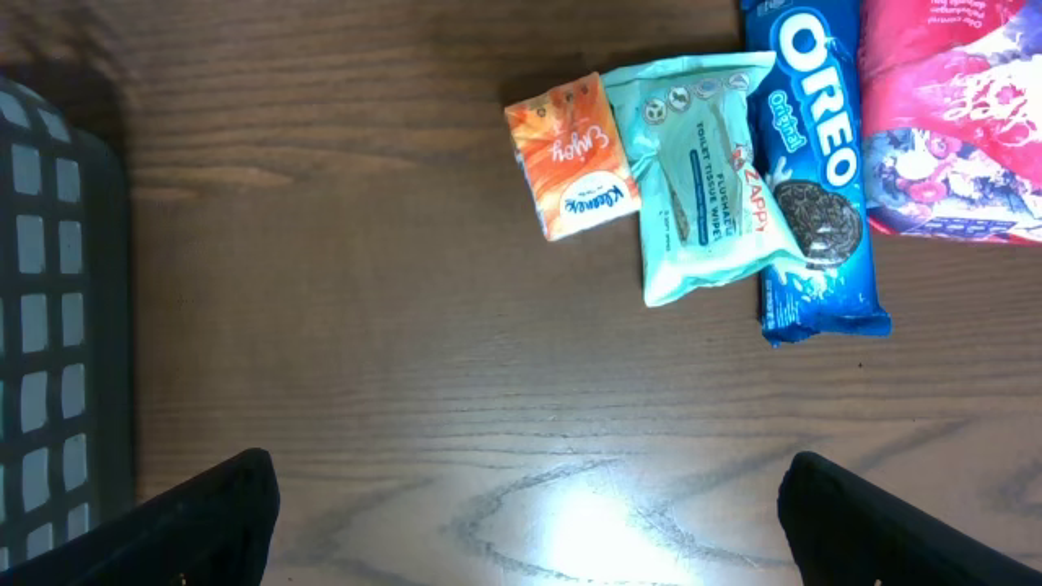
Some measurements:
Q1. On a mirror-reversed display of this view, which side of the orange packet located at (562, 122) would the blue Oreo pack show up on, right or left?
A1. Left

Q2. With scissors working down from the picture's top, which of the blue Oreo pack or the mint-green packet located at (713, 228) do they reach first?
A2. The blue Oreo pack

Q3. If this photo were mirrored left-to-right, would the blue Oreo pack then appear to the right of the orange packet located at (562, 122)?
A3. No

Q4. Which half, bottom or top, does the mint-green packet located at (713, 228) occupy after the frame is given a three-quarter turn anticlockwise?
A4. Bottom

